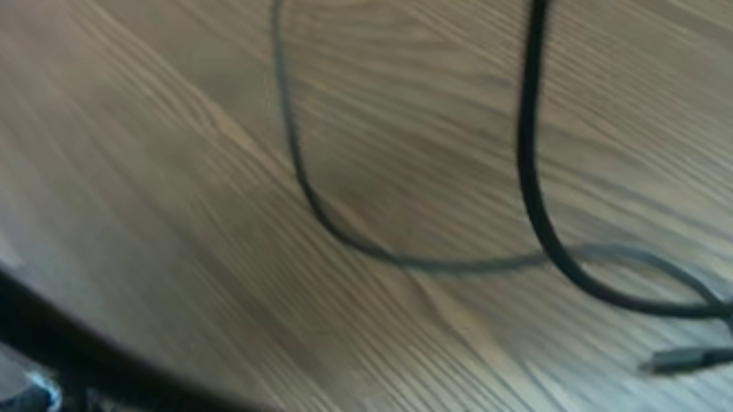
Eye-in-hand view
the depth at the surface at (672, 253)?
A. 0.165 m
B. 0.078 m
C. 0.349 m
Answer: C
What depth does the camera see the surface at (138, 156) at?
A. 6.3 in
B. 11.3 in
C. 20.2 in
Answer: C
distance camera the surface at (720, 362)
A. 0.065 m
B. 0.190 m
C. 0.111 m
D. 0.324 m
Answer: D
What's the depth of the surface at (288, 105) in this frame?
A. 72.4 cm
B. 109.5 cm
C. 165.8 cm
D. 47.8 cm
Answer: D
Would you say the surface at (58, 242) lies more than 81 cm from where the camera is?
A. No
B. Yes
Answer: A
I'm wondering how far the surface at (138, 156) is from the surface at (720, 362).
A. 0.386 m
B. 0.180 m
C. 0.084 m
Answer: A
